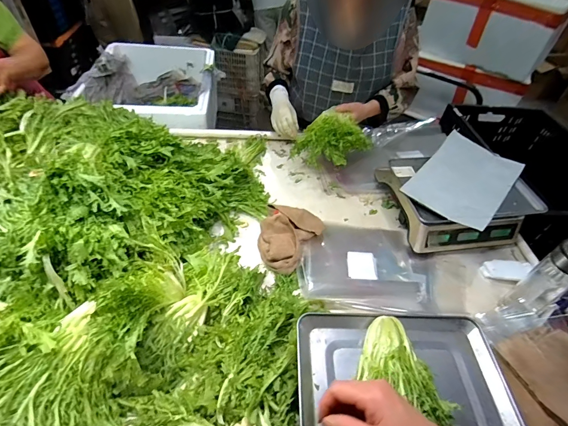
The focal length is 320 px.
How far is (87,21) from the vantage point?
2.33 m

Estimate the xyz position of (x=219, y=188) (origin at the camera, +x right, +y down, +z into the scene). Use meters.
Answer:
(-0.158, -0.059, 0.806)

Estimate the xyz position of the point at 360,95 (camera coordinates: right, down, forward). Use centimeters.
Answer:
(23.4, -35.5, 101.4)

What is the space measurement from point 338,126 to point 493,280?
535 mm

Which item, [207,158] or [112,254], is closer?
[112,254]

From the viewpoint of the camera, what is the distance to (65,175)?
0.58 metres

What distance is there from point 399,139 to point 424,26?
4.331ft

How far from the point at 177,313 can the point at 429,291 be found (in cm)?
54.6

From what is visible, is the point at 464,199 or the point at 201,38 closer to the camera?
the point at 464,199

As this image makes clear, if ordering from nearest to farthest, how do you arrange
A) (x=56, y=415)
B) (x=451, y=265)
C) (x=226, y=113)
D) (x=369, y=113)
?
1. (x=56, y=415)
2. (x=451, y=265)
3. (x=369, y=113)
4. (x=226, y=113)

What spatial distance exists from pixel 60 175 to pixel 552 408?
0.96m

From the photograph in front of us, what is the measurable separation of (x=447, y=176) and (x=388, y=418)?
70.6 cm

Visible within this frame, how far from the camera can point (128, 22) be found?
7.641ft

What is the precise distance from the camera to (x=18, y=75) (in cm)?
101.6

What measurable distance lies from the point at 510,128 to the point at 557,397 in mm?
1085

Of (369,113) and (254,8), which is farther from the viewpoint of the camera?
(254,8)

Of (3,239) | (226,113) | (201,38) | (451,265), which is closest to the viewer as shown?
(3,239)

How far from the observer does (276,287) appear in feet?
2.29

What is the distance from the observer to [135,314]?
501 millimetres

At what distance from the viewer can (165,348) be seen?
1.711 ft

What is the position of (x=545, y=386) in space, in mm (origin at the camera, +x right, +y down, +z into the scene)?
(475, 317, 564)

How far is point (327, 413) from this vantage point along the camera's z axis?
1.093 ft

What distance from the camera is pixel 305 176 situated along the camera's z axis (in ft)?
3.27
